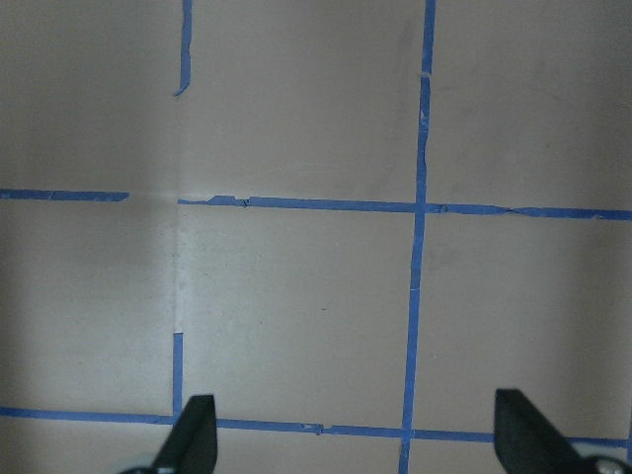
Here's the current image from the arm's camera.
the spot at (x=507, y=261) z-depth (inches): 18.4
the spot at (x=153, y=455) camera depth (inches): 19.5
the spot at (x=570, y=205) range from camera (inches): 18.2
